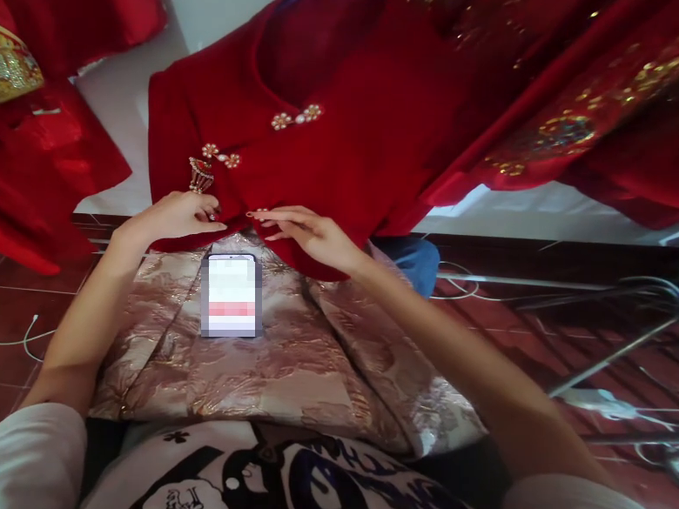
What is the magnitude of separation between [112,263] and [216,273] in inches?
18.48

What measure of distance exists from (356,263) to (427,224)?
3.138 ft

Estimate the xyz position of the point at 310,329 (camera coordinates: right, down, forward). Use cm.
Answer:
(-3.4, 12.2, 36.2)

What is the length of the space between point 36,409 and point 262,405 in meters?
0.18

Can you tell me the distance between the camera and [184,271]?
0.39 m

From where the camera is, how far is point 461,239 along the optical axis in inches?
55.85

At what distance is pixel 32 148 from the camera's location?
1.374ft

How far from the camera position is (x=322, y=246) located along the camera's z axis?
328mm

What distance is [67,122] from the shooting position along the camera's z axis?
1.519 ft

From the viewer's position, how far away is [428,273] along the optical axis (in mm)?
609

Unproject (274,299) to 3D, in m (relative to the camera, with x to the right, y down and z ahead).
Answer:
(-0.090, 0.089, 0.421)

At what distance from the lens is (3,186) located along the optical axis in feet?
1.25

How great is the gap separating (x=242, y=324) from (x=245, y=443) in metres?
0.19

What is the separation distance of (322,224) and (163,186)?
290 mm

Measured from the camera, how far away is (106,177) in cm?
63.9

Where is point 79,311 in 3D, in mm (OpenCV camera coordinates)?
(-254, 80, 219)

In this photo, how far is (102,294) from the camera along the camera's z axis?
228 millimetres
